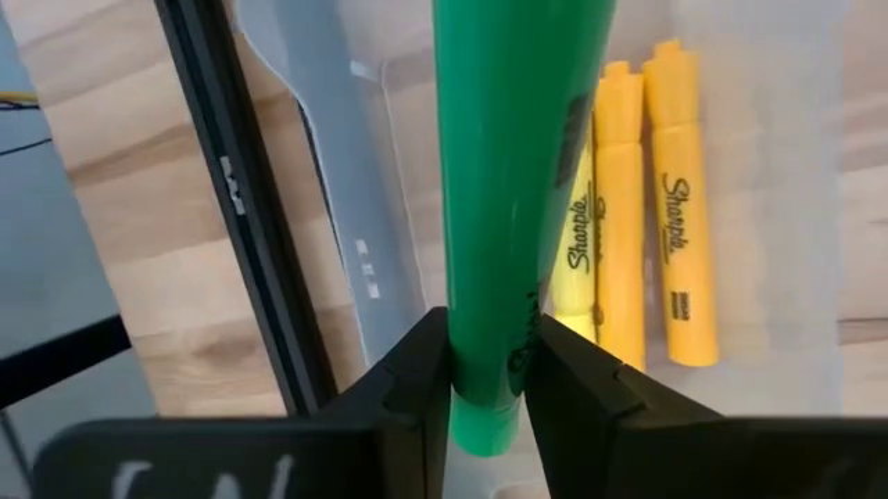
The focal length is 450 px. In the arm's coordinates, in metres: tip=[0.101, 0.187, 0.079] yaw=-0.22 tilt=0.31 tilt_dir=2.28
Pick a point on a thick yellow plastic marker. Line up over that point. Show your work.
Thick yellow plastic marker: pixel (575, 261)
Spot straight below the gripper: (489, 331)
Gap right in the picture ≈ 0.021 m
Gap up in the picture ≈ 0.005 m
Picture right, in the arm's axes = (cos(yaw), sin(yaw)) = (cos(-0.22), sin(-0.22)) = (0.976, -0.218)
Picture up, in the arm's axes = (-sin(yaw), cos(yaw)) = (0.218, 0.976)
Move = gap right · picture right + gap up · picture up = 0.021 · (0.976, -0.218) + 0.005 · (0.218, 0.976) = (0.022, 0.000) m
Goal = tip + move = (0.101, 0.187) + (0.022, 0.000) = (0.123, 0.187) m
Length of the move = √(0.022² + 0.000²) = 0.022 m
Lined up already (within 0.02 m)? 0.022 ≥ 0.02, so no
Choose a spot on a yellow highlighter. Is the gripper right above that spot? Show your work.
Yellow highlighter: pixel (670, 69)
Spot straight below the gripper: (489, 331)
Gap right in the picture ≈ 0.051 m
Gap up in the picture ≈ 0.073 m
Picture right, in the arm's axes = (cos(yaw), sin(yaw)) = (cos(-0.22), sin(-0.22)) = (0.976, -0.218)
Picture up, in the arm's axes = (-sin(yaw), cos(yaw)) = (0.218, 0.976)
Move = gap right · picture right + gap up · picture up = 0.051 · (0.976, -0.218) + 0.073 · (0.218, 0.976) = (0.066, 0.060) m
Goal = tip + move = (0.101, 0.187) + (0.066, 0.060) = (0.167, 0.247) m
Length of the move = √(0.066² + 0.060²) = 0.089 m
Lined up (within 0.02 m)? 0.089 ≥ 0.02, so no
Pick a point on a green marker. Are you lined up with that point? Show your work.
Green marker: pixel (519, 47)
Spot straight below the gripper: (489, 331)
Gap right in the picture ≈ 0.012 m
Gap up in the picture ≈ 0.050 m
Picture right, in the arm's axes = (cos(yaw), sin(yaw)) = (cos(-0.22), sin(-0.22)) = (0.976, -0.218)
Picture up, in the arm's axes = (-sin(yaw), cos(yaw)) = (0.218, 0.976)
Move = gap right · picture right + gap up · picture up = 0.012 · (0.976, -0.218) + 0.050 · (0.218, 0.976) = (0.023, 0.046) m
Goal = tip + move = (0.101, 0.187) + (0.023, 0.046) = (0.124, 0.233) m
Length of the move = √(0.023² + 0.046²) = 0.051 m
Lined up (within 0.02 m)? 0.051 ≥ 0.02, so no
